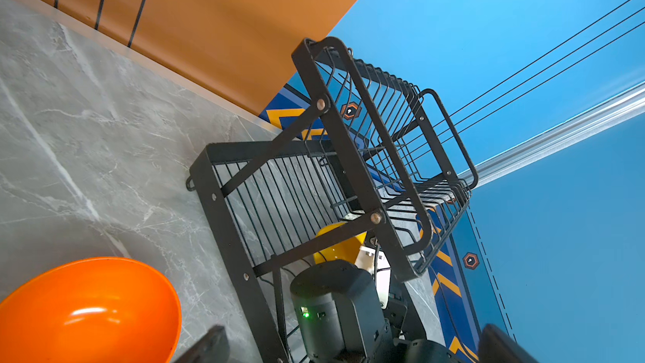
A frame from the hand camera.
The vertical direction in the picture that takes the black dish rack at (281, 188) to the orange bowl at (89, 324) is down.
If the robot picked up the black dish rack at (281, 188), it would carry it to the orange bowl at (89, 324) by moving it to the left in the frame.
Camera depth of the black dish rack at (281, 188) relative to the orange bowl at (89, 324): farther.
